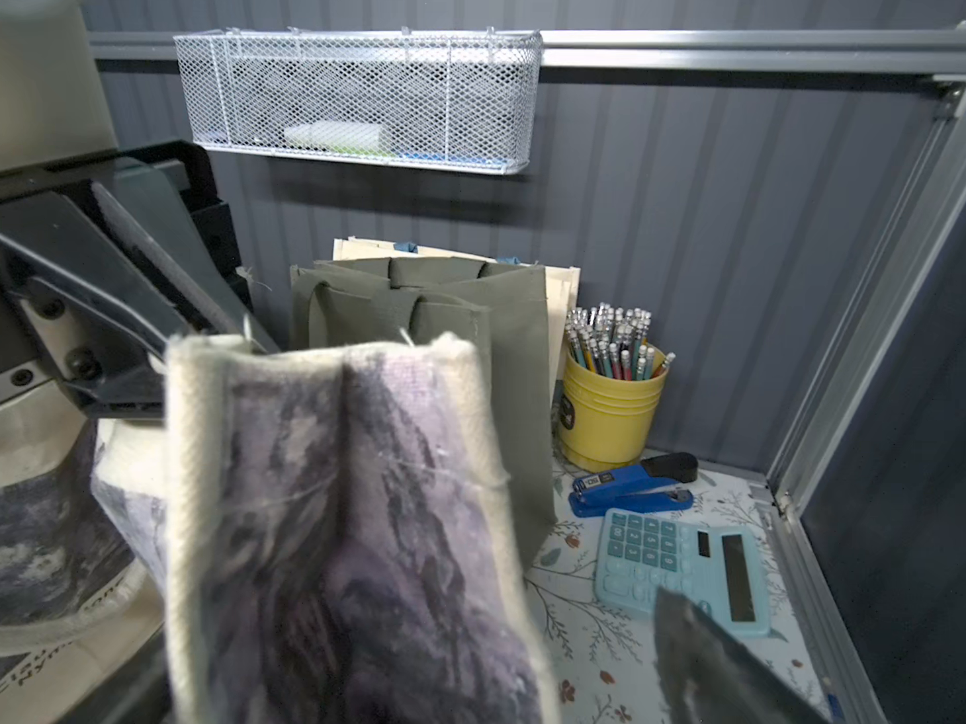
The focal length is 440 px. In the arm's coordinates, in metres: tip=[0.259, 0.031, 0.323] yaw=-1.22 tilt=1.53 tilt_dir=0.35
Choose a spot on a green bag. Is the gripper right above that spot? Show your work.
Green bag: pixel (359, 299)
Spot straight below the gripper: (451, 617)
Offset right in the picture ≈ -0.072 m
Offset up in the picture ≈ 0.269 m
Picture right, in the arm's axes = (cos(yaw), sin(yaw)) = (cos(-1.22), sin(-1.22)) = (0.344, -0.939)
Picture up, in the arm's axes = (-sin(yaw), cos(yaw)) = (0.939, 0.344)
Move = offset right * picture right + offset up * picture up = -0.072 * (0.344, -0.939) + 0.269 * (0.939, 0.344) = (0.228, 0.160) m
Goal = tip + move = (0.259, 0.031) + (0.228, 0.160) = (0.487, 0.191) m
Distance to move = sqrt(0.228^2 + 0.160^2) = 0.279 m
Lined up (within 0.02 m)? 0.279 >= 0.02, so no
